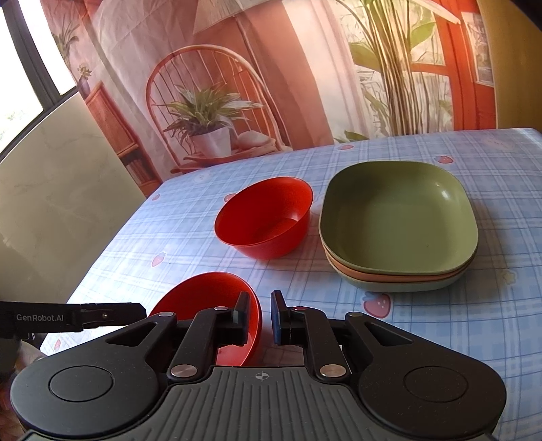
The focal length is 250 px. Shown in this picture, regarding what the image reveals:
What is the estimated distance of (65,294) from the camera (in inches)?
39.58

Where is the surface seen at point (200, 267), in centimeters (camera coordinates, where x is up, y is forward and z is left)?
(-3.8, 32.8, 8.1)

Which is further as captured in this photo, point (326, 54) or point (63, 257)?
point (63, 257)

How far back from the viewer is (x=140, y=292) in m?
0.34

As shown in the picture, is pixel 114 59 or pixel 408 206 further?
pixel 114 59

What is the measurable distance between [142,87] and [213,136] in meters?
0.29

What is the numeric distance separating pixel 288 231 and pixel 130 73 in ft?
2.41

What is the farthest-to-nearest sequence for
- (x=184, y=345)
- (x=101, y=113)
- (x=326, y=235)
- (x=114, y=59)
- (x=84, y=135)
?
1. (x=84, y=135)
2. (x=101, y=113)
3. (x=114, y=59)
4. (x=326, y=235)
5. (x=184, y=345)

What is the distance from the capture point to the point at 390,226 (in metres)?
0.24

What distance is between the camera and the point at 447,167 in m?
0.28

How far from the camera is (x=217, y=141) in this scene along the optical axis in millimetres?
668

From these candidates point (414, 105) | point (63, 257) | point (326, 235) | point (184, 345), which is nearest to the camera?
point (184, 345)

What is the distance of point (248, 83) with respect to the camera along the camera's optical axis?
1.675ft

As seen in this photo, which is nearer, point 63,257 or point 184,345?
point 184,345

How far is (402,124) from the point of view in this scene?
43.9 cm

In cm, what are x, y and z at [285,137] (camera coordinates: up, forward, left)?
(24.9, 59.6, -6.1)

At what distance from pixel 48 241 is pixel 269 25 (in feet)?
4.04

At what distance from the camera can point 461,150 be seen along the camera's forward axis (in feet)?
0.95

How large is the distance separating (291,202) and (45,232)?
1195 mm

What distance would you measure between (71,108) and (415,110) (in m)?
1.27

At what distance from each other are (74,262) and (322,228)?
1.27 m

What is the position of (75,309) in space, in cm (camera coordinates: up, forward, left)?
(-6.4, 18.0, 16.8)

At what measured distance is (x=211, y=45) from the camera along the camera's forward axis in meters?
0.46
